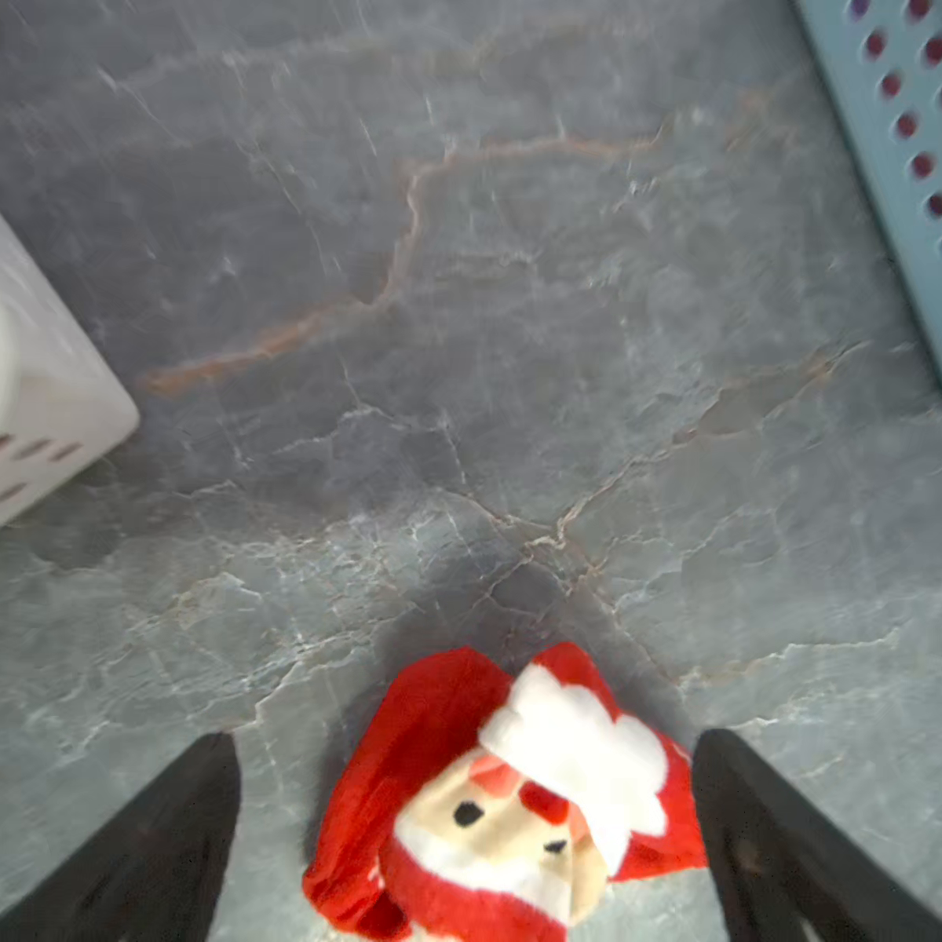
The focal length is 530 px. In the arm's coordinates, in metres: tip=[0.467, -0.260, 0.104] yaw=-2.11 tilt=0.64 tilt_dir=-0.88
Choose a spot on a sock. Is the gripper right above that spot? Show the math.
Sock: pixel (509, 806)
Spot straight below the gripper: (403, 674)
Gap right in the image ≈ 0.023 m
Gap up in the image ≈ -0.026 m
Image right, in the arm's axes = (cos(yaw), sin(yaw)) = (cos(-2.11), sin(-2.11)) = (-0.513, -0.858)
Image up, in the arm's axes = (-sin(yaw), cos(yaw)) = (0.858, -0.513)
Move = gap right * image right + gap up * image up = 0.023 * (-0.513, -0.858) + (-0.026) * (0.858, -0.513) = (-0.034, -0.006) m
Target = tip + move = (0.467, -0.260) + (-0.034, -0.006) = (0.433, -0.266) m
Distance to move = sqrt((-0.034)^2 + (-0.006)^2) = 0.035 m
Lined up (within 0.02 m)? 0.035 >= 0.02, so no
